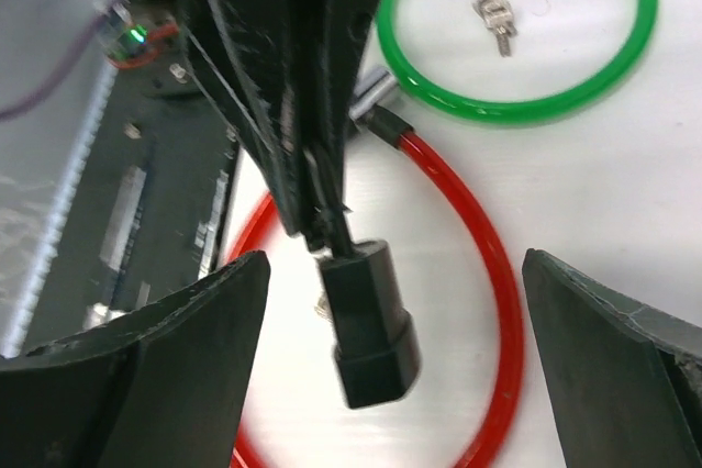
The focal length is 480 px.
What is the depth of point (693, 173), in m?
0.251
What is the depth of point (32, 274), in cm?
30.5
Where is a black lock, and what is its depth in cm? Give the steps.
Pixel: (372, 322)
Edges: (353, 254), (387, 401)
Size in pixels = sqrt((387 - 353)**2 + (401 - 254)**2) = 151 px
Real size ~ 4.8 cm
Depth = focal length * real size / size in pixels = 480 * 4.8 / 151 = 15.3 cm
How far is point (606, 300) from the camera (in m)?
0.099
